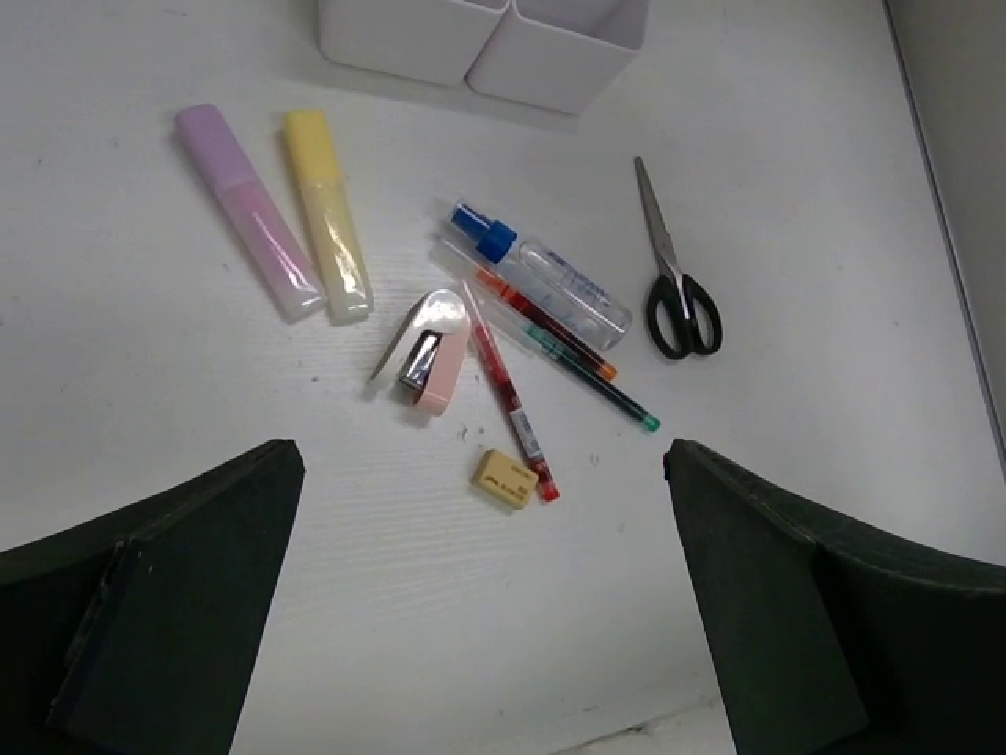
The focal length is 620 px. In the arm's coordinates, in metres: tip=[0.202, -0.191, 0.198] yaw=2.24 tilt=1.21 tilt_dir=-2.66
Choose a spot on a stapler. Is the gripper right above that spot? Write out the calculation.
Stapler: at (425, 357)
Spot straight below the gripper: (334, 509)
Gap right in the picture ≈ 0.038 m
Gap up in the picture ≈ 0.080 m
Picture right, in the arm's axes = (cos(yaw), sin(yaw)) = (cos(2.24), sin(2.24)) = (-0.620, 0.784)
Picture up, in the arm's axes = (-sin(yaw), cos(yaw)) = (-0.784, -0.620)
Move = gap right × picture right + gap up × picture up = 0.038 × (-0.620, 0.784) + 0.080 × (-0.784, -0.620) = (-0.086, -0.020) m
Target = tip + move = (0.202, -0.191) + (-0.086, -0.020) = (0.116, -0.211) m
Distance to move = √((-0.086)² + (-0.020)²) = 0.088 m
Lined up (within 0.02 m)? 0.088 ≥ 0.02, so no
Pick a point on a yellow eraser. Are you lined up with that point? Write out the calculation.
Yellow eraser: at (505, 478)
Spot straight below the gripper: (334, 509)
Gap right in the picture ≈ 0.091 m
Gap up in the picture ≈ 0.018 m
Picture right, in the arm's axes = (cos(yaw), sin(yaw)) = (cos(2.24), sin(2.24)) = (-0.620, 0.784)
Picture up, in the arm's axes = (-sin(yaw), cos(yaw)) = (-0.784, -0.620)
Move = gap right × picture right + gap up × picture up = 0.091 × (-0.620, 0.784) + 0.018 × (-0.784, -0.620) = (-0.071, 0.060) m
Target = tip + move = (0.202, -0.191) + (-0.071, 0.060) = (0.131, -0.131) m
Distance to move = √((-0.071)² + 0.060²) = 0.093 m
Lined up (within 0.02 m)? 0.093 ≥ 0.02, so no
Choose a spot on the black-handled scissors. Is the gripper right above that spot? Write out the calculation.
Black-handled scissors: at (676, 291)
Spot straight below the gripper: (334, 509)
Gap right in the picture ≈ 0.225 m
Gap up in the picture ≈ 0.159 m
Picture right, in the arm's axes = (cos(yaw), sin(yaw)) = (cos(2.24), sin(2.24)) = (-0.620, 0.784)
Picture up, in the arm's axes = (-sin(yaw), cos(yaw)) = (-0.784, -0.620)
Move = gap right × picture right + gap up × picture up = 0.225 × (-0.620, 0.784) + 0.159 × (-0.784, -0.620) = (-0.264, 0.078) m
Target = tip + move = (0.202, -0.191) + (-0.264, 0.078) = (-0.062, -0.113) m
Distance to move = √((-0.264)² + 0.078²) = 0.275 m
Lined up (within 0.02 m)? 0.275 ≥ 0.02, so no
